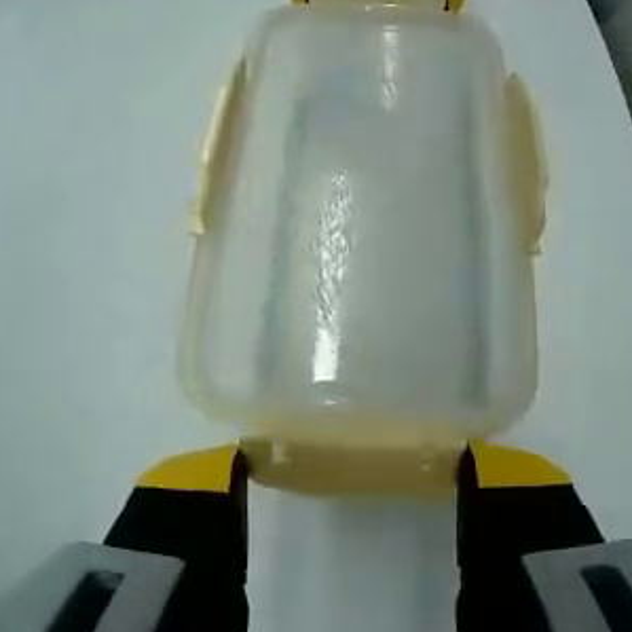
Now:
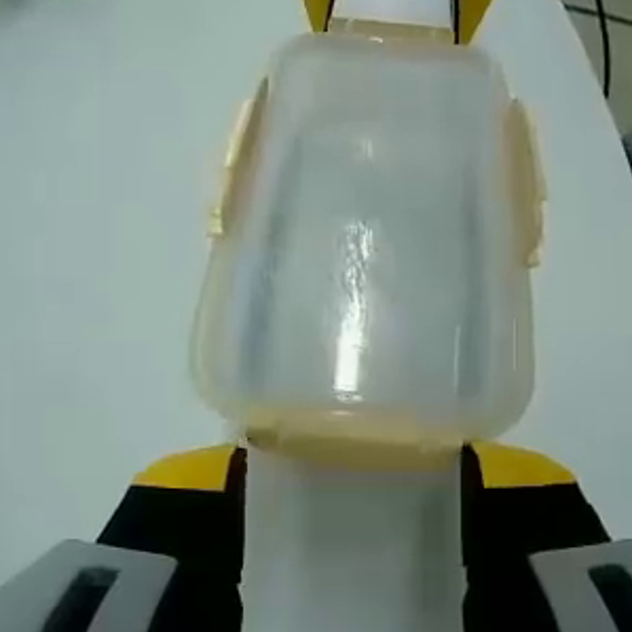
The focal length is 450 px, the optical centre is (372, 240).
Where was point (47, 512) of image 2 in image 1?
[131, 211]
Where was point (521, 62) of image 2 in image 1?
out of view
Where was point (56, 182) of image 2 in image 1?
[151, 12]
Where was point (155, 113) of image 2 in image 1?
out of view
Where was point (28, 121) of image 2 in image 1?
out of view
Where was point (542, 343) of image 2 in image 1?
[517, 72]
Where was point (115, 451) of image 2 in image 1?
[202, 148]
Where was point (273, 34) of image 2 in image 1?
out of view
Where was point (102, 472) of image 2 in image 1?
[189, 164]
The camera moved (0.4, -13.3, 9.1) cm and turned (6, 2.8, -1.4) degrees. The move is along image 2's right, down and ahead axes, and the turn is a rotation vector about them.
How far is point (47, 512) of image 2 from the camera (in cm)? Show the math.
Match in image 1: (131, 211)
Lens distortion: too large to triangulate
Depth by eye ≈ 14.8 cm
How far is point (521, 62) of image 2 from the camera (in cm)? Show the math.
Match in image 1: out of view, so can't triangulate
Depth by eye ≈ 30.9 cm
